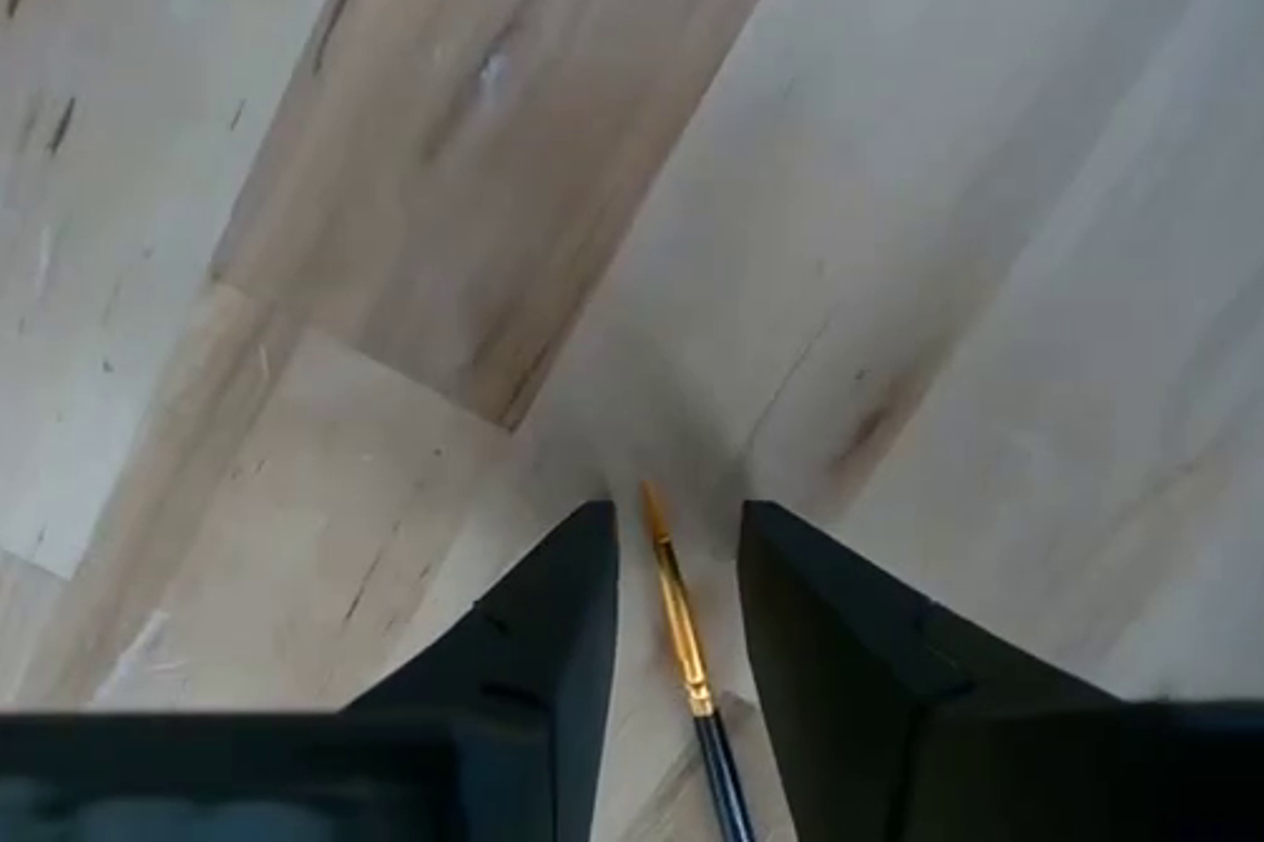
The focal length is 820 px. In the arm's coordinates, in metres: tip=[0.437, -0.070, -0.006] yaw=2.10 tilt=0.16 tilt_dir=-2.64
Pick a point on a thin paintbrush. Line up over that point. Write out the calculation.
Thin paintbrush: at (687, 662)
Where the gripper would land: (687, 526)
Gap right in the picture ≈ 0.001 m
Gap up in the picture ≈ -0.020 m
Picture right, in the arm's axes = (cos(yaw), sin(yaw)) = (cos(2.10), sin(2.10)) = (-0.505, 0.863)
Picture up, in the arm's axes = (-sin(yaw), cos(yaw)) = (-0.863, -0.505)
Move = gap right · picture right + gap up · picture up = 0.001 · (-0.505, 0.863) + (-0.020) · (-0.863, -0.505) = (0.017, 0.011) m
New position = tip + move = (0.437, -0.070) + (0.017, 0.011) = (0.454, -0.059) m
Length of the move = √(0.017² + 0.011²) = 0.02025 m
Lined up already (within 0.02 m)? 0.02025 ≥ 0.02, so no
